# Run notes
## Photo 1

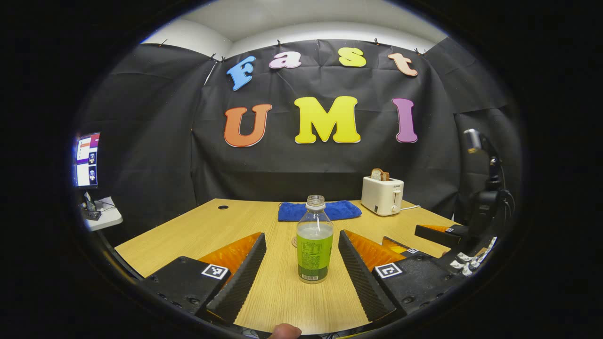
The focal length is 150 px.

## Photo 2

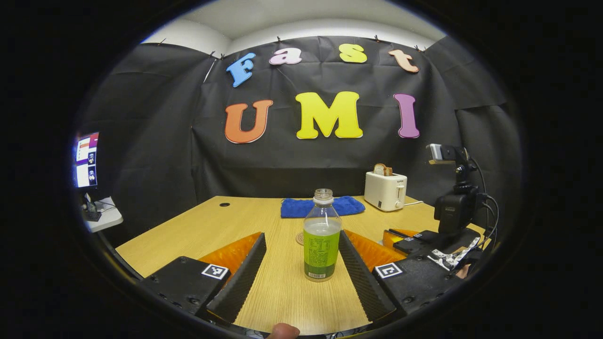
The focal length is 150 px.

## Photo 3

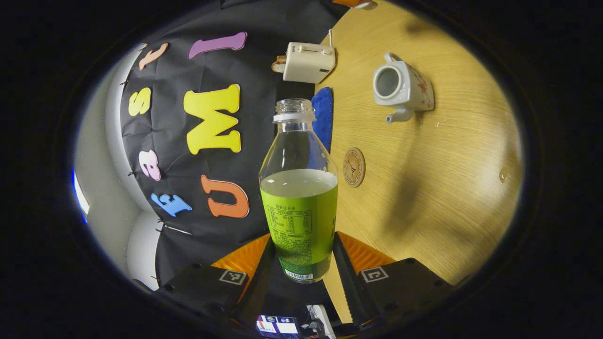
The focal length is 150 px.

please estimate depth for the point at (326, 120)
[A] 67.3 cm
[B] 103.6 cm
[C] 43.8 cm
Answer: C
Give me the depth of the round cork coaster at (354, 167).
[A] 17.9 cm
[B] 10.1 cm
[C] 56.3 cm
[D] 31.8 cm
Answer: D
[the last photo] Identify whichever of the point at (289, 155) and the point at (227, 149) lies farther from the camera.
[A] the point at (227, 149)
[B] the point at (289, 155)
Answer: A
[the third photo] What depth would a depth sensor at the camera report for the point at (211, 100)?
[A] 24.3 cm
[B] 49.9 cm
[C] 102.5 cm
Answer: B
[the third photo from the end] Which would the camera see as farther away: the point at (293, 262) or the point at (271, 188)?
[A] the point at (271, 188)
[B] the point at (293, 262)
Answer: A
